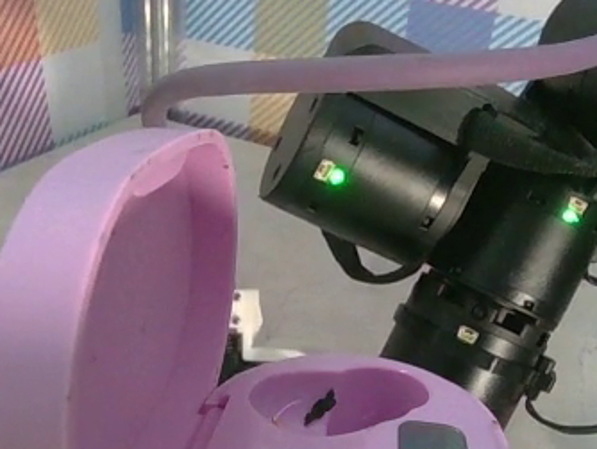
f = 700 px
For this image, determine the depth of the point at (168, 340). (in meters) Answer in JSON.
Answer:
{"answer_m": 0.093}
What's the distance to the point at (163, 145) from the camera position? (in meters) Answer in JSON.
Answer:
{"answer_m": 0.070}
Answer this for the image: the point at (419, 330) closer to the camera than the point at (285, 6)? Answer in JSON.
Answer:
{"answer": true}
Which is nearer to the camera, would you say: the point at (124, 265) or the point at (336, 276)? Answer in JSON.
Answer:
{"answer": "point at (124, 265)"}
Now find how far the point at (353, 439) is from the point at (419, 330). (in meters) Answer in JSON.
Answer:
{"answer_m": 0.181}
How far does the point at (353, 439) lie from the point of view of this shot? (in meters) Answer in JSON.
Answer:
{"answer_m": 0.082}
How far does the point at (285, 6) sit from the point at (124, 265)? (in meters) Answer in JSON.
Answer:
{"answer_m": 0.745}
